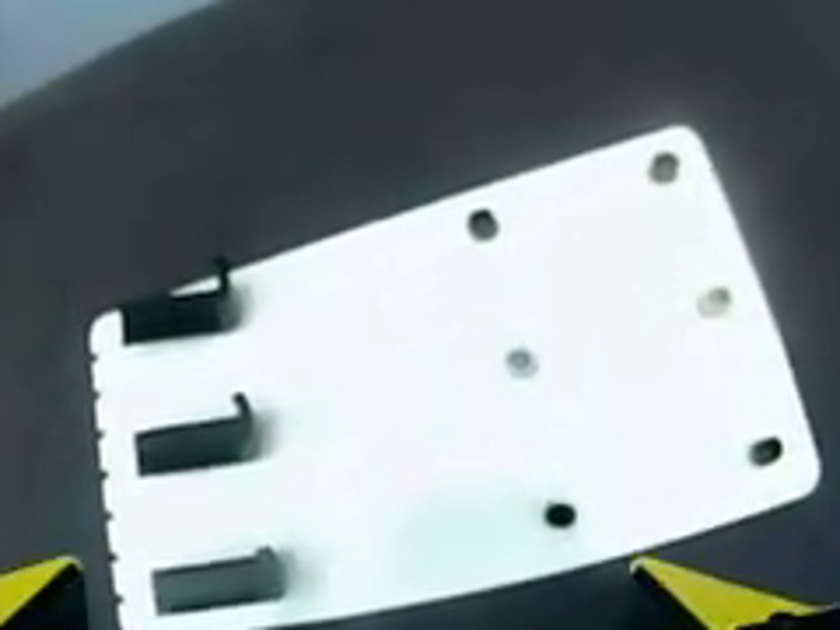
The white board is roughly one hundred fifty-nine millimetres across.
Looking through the camera, the white board is about two hundred eighty-eight millimetres away.
